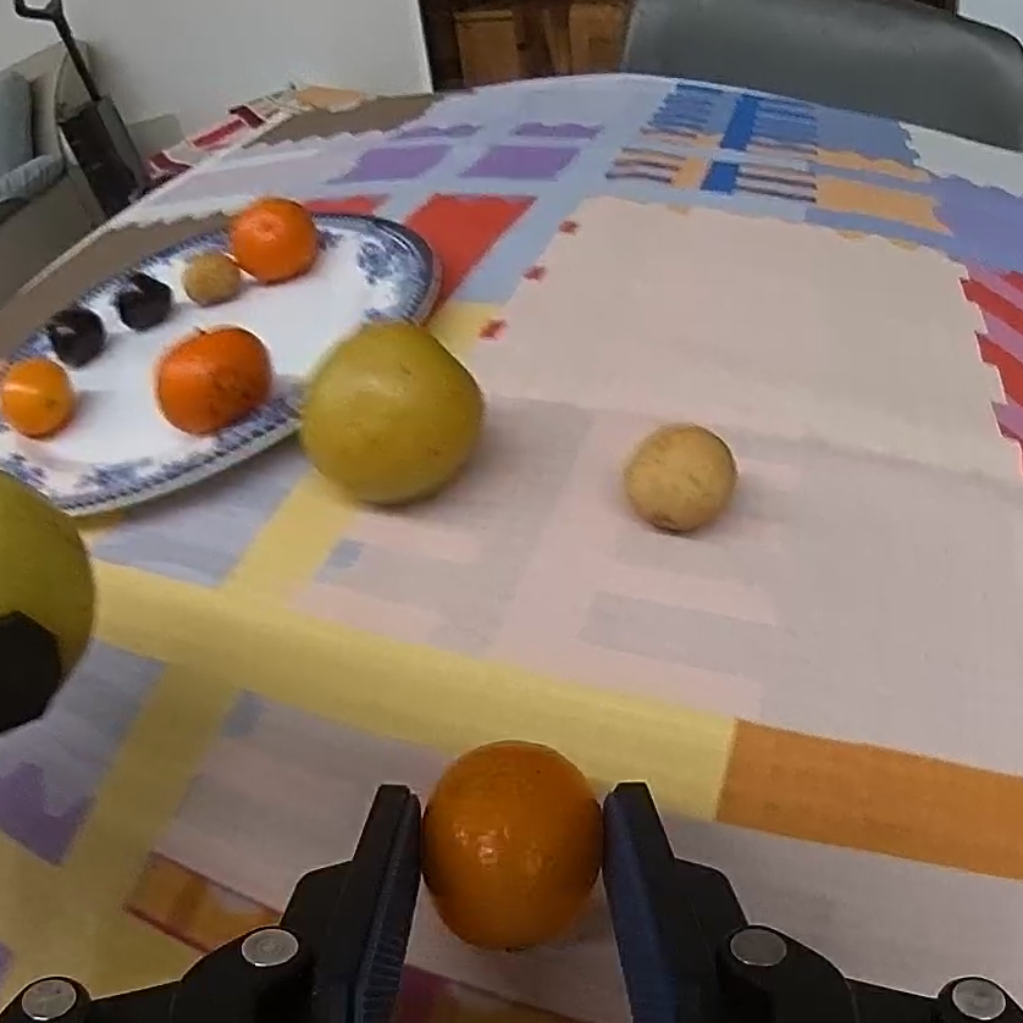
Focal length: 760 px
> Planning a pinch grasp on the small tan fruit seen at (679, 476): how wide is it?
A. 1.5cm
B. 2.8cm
B. 2.8cm
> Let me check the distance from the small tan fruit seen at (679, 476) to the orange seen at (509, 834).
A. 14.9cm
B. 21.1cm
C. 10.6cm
C. 10.6cm
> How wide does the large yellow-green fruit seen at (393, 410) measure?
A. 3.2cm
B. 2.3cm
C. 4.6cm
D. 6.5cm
C. 4.6cm
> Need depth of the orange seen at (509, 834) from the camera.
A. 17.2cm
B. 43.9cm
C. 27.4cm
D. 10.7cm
D. 10.7cm
